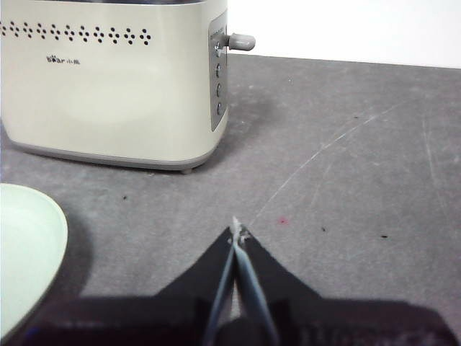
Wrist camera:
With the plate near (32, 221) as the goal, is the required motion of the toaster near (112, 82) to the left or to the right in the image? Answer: Left
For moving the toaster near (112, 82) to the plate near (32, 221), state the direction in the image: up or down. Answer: Down
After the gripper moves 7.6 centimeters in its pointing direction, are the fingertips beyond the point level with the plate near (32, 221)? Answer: No
